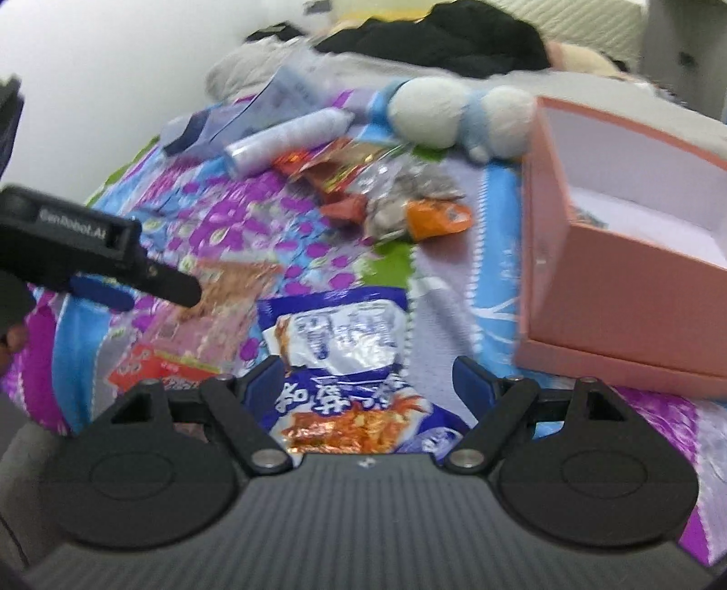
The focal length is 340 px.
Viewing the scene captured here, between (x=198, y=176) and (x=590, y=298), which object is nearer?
(x=590, y=298)

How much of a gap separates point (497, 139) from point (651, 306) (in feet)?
1.072

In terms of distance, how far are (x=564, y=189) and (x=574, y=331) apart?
0.085 meters

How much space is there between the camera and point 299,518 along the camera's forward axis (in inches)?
1.61

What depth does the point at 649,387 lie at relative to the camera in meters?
0.175

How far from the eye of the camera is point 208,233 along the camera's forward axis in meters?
0.340

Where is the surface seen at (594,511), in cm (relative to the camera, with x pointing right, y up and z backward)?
(3.6, -3.7, -3.5)

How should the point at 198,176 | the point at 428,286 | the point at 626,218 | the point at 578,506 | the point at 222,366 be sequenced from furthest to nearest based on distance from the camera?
the point at 198,176, the point at 626,218, the point at 428,286, the point at 222,366, the point at 578,506

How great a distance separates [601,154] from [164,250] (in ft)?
1.813

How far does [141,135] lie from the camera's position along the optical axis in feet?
3.442

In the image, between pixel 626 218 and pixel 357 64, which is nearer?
pixel 626 218

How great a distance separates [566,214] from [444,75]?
0.646 m

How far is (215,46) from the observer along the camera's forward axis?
1298 millimetres

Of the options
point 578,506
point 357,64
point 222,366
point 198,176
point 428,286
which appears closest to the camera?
point 578,506

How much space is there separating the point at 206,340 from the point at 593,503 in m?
0.263

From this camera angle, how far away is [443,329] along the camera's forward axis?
24.3 cm

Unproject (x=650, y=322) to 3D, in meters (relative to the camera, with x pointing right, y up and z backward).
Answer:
(0.165, -0.024, -0.146)

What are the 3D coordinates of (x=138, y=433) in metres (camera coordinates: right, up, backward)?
(-0.049, -0.033, -0.054)

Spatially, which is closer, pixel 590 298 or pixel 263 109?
pixel 590 298

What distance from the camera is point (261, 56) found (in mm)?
770

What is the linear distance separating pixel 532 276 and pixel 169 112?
1.570 meters

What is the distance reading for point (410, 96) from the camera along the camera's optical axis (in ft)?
1.422

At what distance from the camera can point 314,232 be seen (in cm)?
34.8
